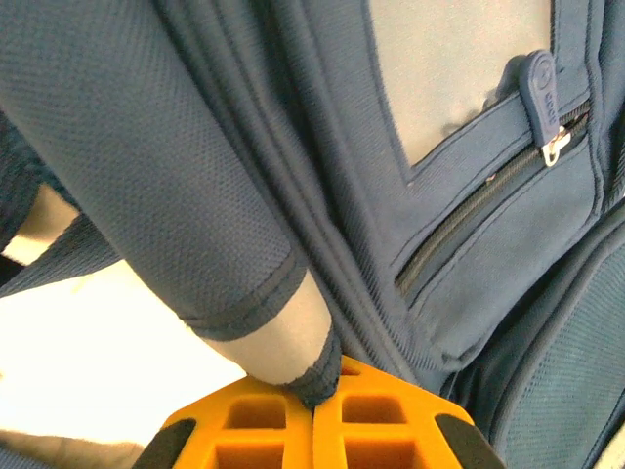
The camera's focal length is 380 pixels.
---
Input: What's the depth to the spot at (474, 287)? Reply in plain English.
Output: Around 16.0 cm.
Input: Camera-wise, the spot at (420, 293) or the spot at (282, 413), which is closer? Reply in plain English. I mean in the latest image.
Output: The spot at (282, 413) is nearer.
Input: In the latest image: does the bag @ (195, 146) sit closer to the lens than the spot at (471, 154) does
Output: Yep
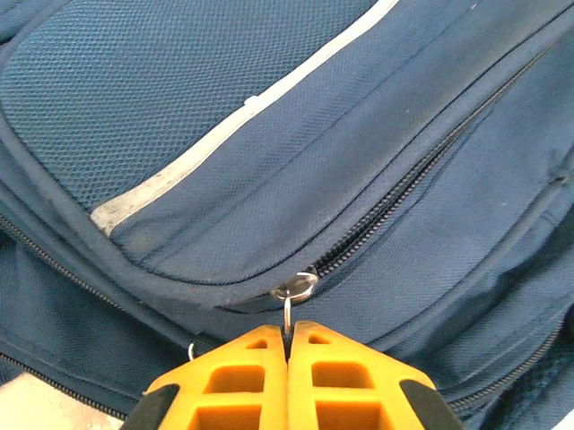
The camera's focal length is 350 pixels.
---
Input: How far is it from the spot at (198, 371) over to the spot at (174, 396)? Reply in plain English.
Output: Estimated: 0.8 cm.
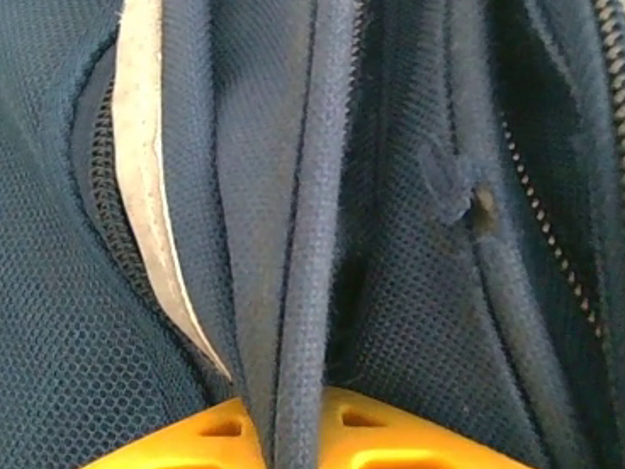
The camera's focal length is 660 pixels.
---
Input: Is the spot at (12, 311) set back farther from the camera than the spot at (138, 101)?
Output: Yep
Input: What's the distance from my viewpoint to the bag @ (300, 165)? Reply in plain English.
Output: The camera is 7.6 cm from the bag @ (300, 165).
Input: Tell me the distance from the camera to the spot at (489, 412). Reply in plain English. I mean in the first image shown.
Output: The spot at (489, 412) sits about 17.2 cm away.
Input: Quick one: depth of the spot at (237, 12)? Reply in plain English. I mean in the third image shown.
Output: I'd estimate 9.3 cm.
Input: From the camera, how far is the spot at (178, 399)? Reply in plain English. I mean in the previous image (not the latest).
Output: 5.9 cm from the camera.
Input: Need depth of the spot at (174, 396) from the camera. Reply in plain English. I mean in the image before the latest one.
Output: Somewhere near 6.1 cm.
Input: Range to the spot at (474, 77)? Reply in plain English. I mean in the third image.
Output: It's about 8.5 cm away.
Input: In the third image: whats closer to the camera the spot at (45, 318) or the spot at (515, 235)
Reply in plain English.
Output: The spot at (515, 235), it seems.
